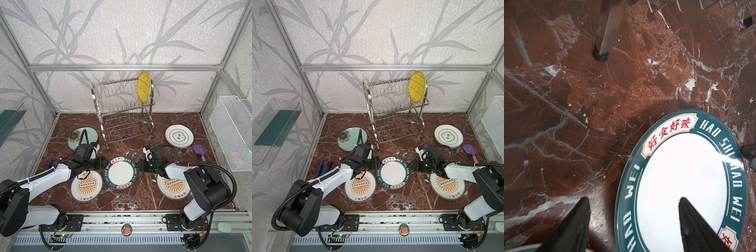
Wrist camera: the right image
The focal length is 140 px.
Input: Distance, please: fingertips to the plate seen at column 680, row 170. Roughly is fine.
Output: 4 inches.
